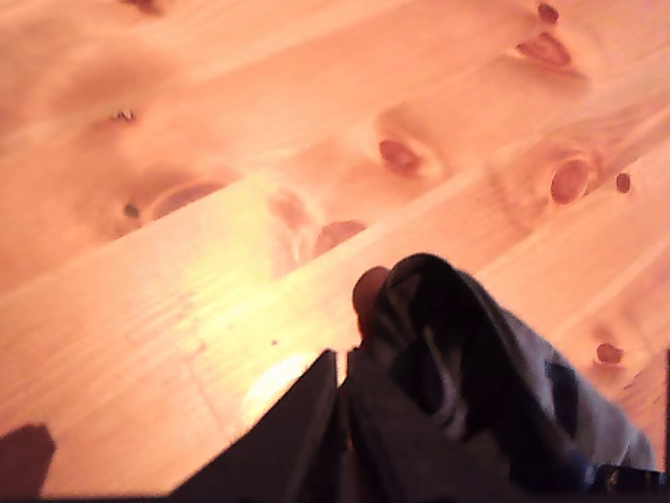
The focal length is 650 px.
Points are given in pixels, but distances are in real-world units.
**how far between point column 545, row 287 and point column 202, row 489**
Estimated: 29.9 centimetres.

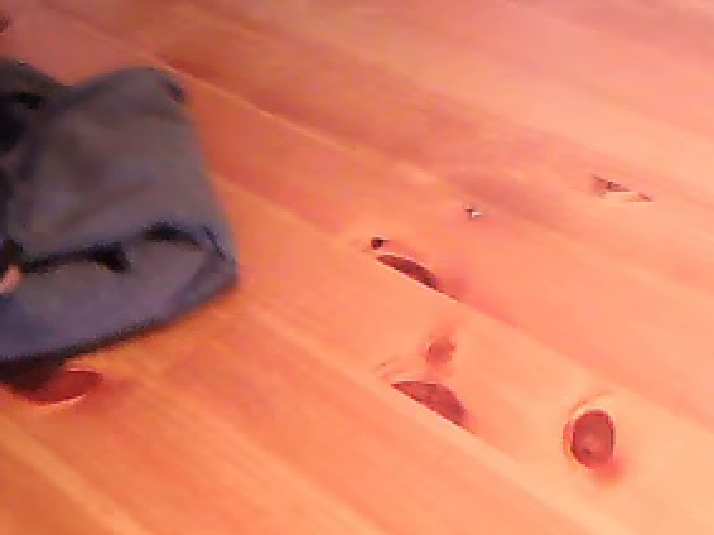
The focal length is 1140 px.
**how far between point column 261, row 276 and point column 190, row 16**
Estimated: 23.2 centimetres.

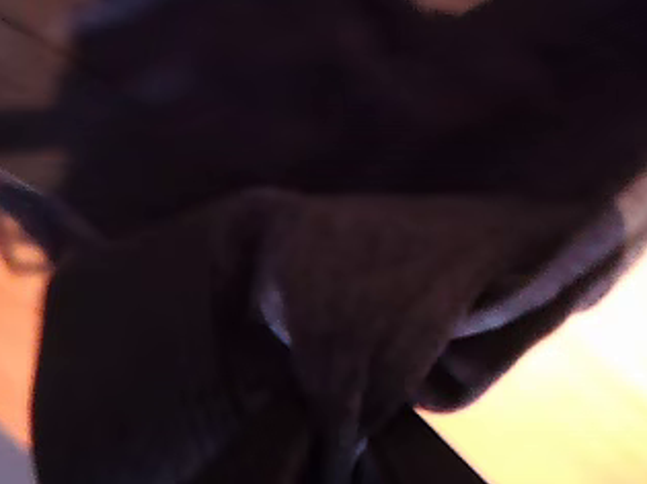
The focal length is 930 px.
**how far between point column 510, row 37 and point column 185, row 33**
Estimated: 8.4 centimetres.

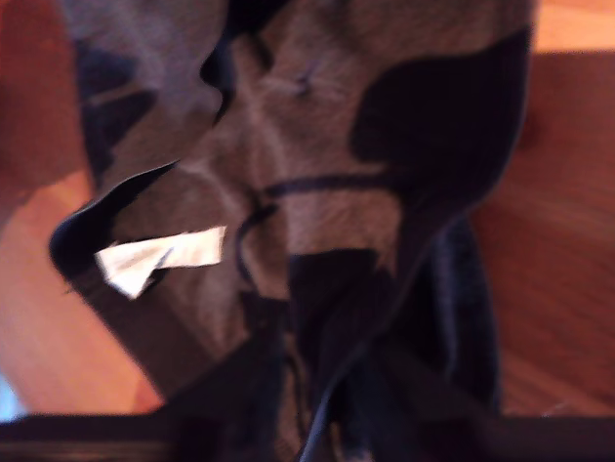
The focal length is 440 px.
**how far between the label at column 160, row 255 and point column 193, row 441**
Estimated: 15.9 centimetres.

